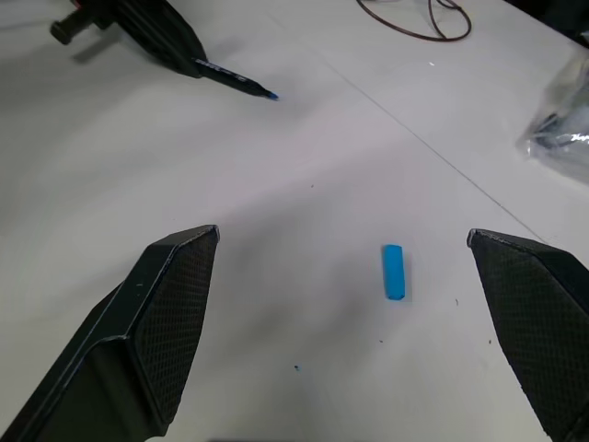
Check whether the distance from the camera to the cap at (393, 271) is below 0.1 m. no
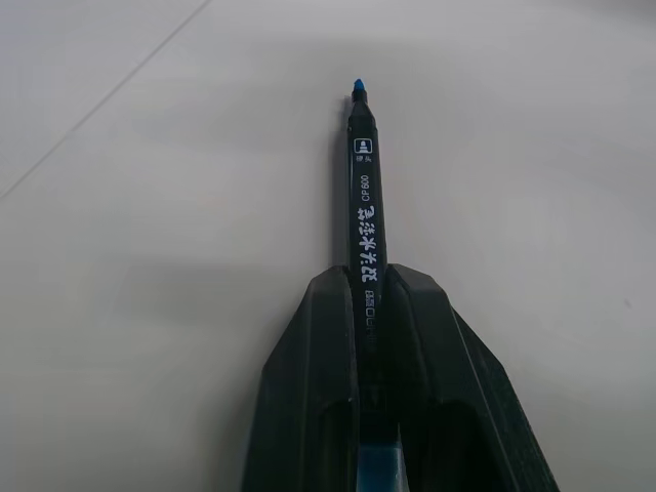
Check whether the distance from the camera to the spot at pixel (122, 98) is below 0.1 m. no
